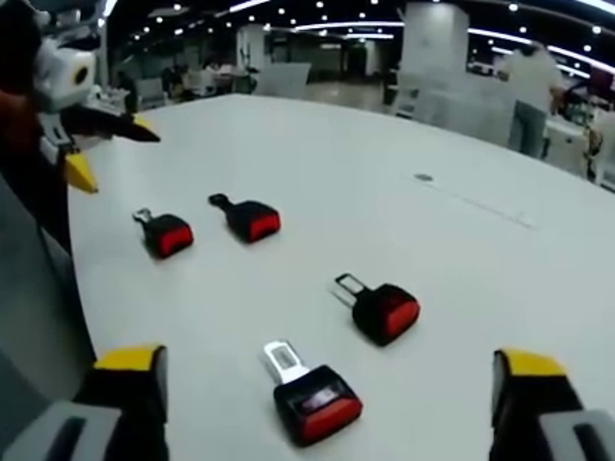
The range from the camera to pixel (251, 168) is 60 centimeters.
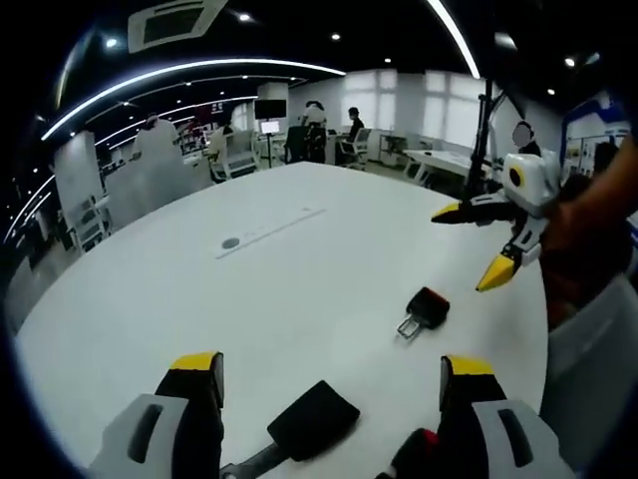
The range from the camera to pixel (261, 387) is 18 centimeters.
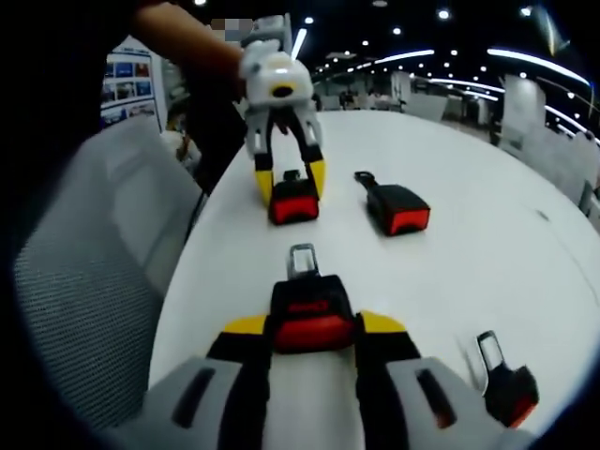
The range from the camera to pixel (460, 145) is 51 centimeters.
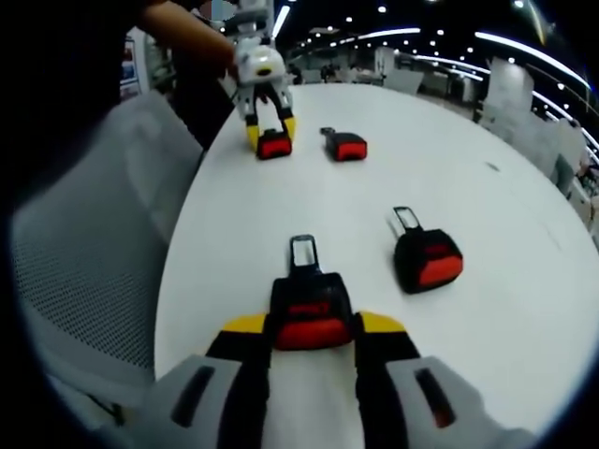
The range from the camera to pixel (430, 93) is 358 centimeters.
